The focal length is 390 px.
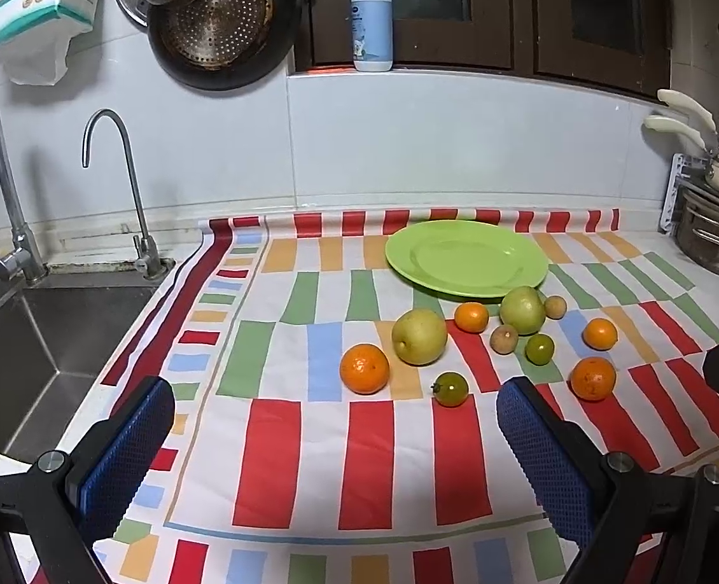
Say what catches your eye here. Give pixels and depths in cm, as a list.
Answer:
- pump bottle [372,21]: 45.3 cm
- striped cloth [391,447]: 27.1 cm
- yellow pear [420,337]: 32.9 cm
- green apple [523,310]: 35.9 cm
- green plate [467,257]: 51.8 cm

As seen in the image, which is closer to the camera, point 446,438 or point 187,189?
point 446,438

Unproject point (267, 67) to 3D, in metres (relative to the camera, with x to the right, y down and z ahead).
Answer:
(-0.124, -0.310, 0.464)

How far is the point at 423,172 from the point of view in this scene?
0.573m

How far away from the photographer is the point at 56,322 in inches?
21.16

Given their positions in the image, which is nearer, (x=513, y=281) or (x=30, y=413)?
(x=513, y=281)

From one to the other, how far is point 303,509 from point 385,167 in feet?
1.572

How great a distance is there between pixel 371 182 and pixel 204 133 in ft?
0.880

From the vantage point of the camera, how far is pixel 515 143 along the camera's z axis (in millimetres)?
551

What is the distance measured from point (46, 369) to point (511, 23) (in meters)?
1.044

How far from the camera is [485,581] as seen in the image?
176 millimetres

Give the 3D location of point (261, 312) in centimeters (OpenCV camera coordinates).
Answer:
(-10.7, 2.3, 41.7)

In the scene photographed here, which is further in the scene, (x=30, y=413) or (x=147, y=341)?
(x=30, y=413)

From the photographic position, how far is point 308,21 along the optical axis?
0.497 m

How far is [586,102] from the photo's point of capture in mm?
513

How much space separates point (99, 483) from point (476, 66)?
680mm

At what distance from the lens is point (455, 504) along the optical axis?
0.227 metres

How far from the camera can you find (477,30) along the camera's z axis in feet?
1.678
